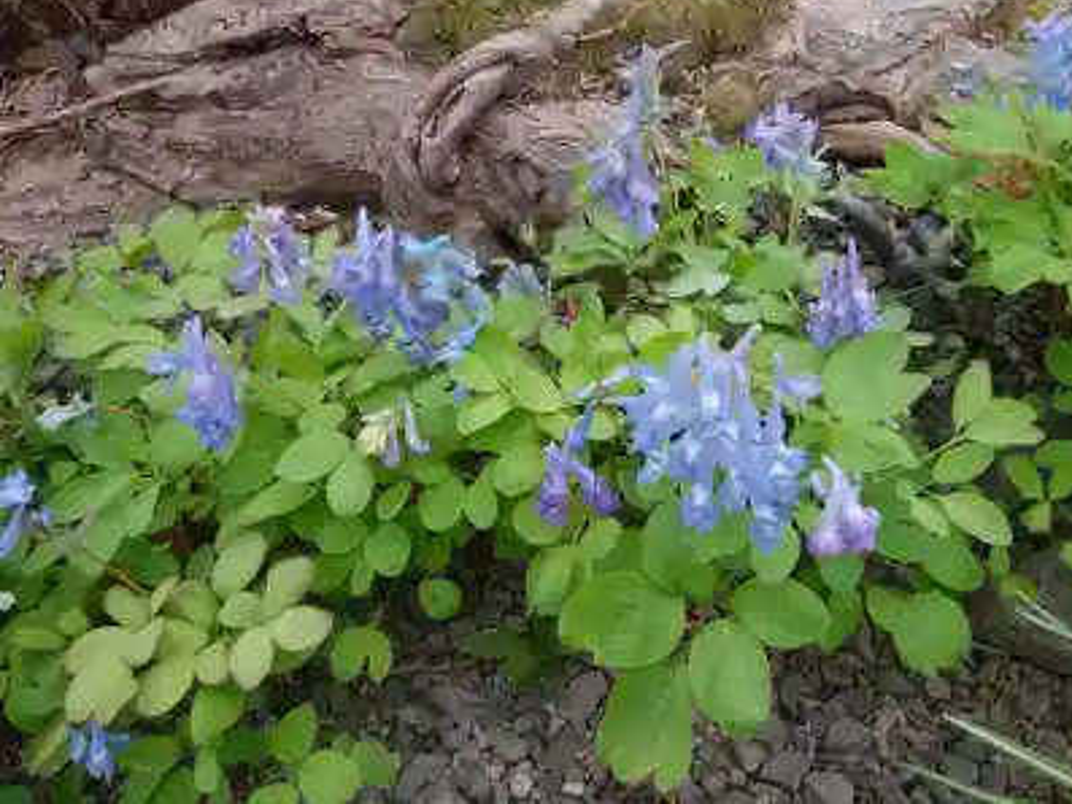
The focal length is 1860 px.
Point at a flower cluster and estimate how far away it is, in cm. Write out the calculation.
Position in the image: (630, 149)
Endpoints: (625, 222), (644, 47)
Apparent size = √((644 − 625)² + (222 − 47)²) = 176 px
Real size ≈ 7.2 cm
Depth = focal length × real size / apparent size = 1860 × 7.2 / 176 = 76.1 cm
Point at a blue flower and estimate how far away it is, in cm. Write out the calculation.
Position in the image: (714, 438)
Endpoints: (644, 365), (781, 538)
Apparent size = √((781 − 644)² + (538 − 365)²) = 221 px
Real size ≈ 7.4 cm
Depth = focal length × real size / apparent size = 1860 × 7.4 / 221 = 62.3 cm
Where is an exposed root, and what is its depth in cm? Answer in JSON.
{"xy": [506, 74], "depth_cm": 96.6}
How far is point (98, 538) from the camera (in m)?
0.70
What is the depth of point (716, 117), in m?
1.00
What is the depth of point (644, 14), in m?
1.04
